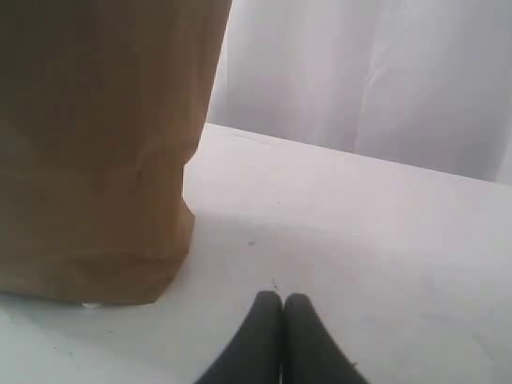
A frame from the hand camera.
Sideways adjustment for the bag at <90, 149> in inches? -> 4.6 inches left
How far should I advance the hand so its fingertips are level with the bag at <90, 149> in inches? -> 7.2 inches
